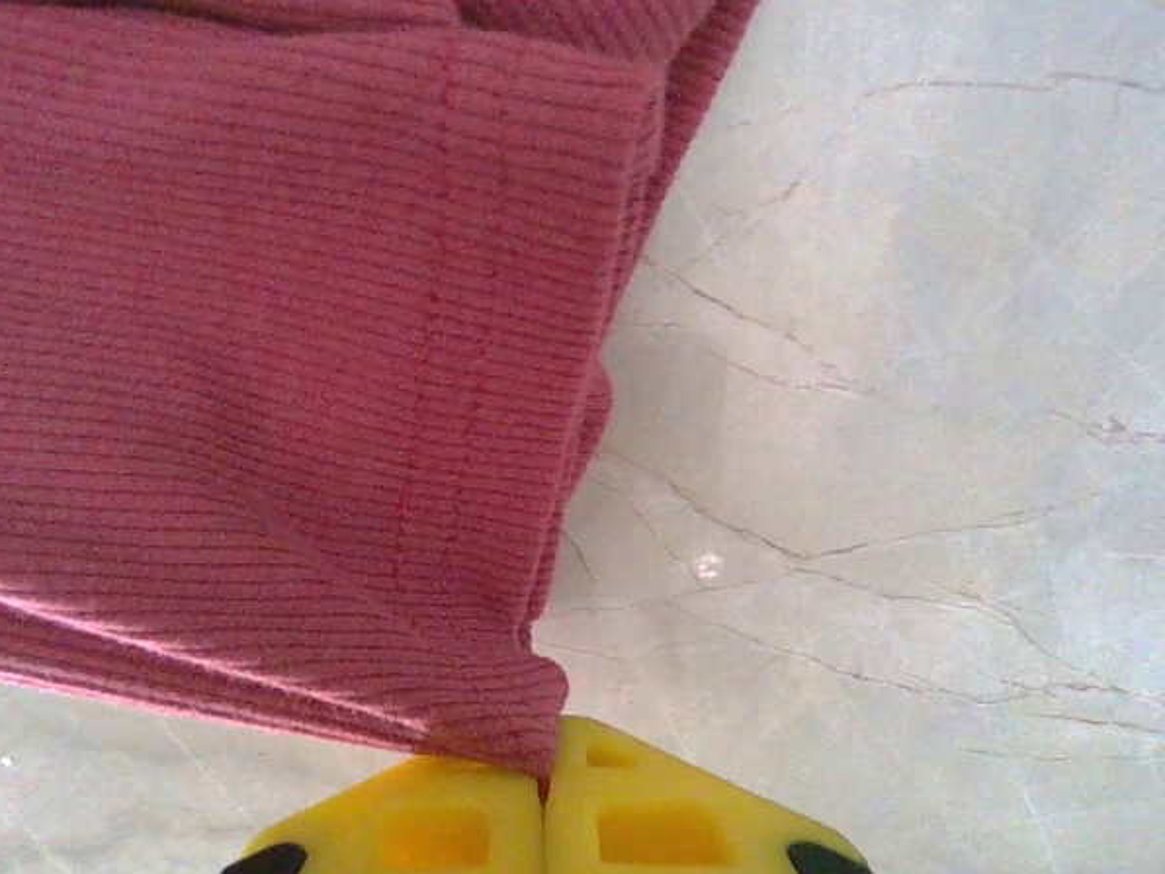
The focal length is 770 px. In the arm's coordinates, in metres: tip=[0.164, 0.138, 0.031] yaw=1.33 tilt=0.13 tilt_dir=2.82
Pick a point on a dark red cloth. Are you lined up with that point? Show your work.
Dark red cloth: at (249, 333)
Going straight down, the gripper lands at: (539, 652)
Offset right in the image ≈ -0.029 m
Offset up in the image ≈ 0.052 m
Image right, in the arm's axes = (cos(yaw), sin(yaw)) = (cos(1.33), sin(1.33)) = (0.238, 0.971)
Image up, in the arm's axes = (-sin(yaw), cos(yaw)) = (-0.971, 0.238)
Move = offset right × image right + offset up × image up = -0.029 × (0.238, 0.971) + 0.052 × (-0.971, 0.238) = (-0.057, -0.016) m
Goal = tip + move = (0.164, 0.138) + (-0.057, -0.016) = (0.107, 0.122) m
Length of the move = √((-0.057)² + (-0.016)²) = 0.059 m
Lined up (within 0.02 m)? 0.059 ≥ 0.02, so no
